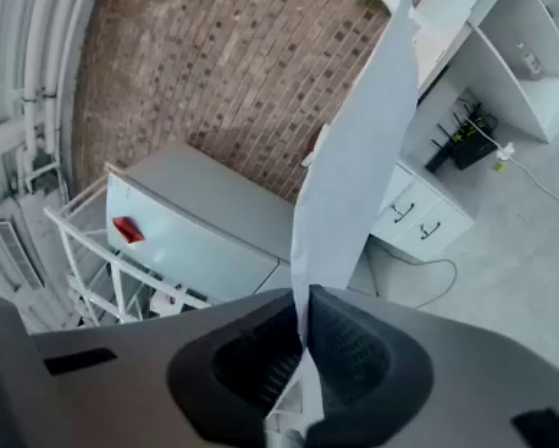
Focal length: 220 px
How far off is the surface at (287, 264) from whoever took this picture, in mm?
Maybe 1108 millimeters.
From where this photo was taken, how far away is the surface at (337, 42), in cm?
About 88.9 centimeters from the camera.
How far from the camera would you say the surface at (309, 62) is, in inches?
The surface at (309, 62) sits about 38.7 inches away.
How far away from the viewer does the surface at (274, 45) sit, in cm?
It's about 94.8 centimeters away.
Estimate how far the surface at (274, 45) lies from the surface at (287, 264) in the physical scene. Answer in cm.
Somewhere around 118.3 centimeters.
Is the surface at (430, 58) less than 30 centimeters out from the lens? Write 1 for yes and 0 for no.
0
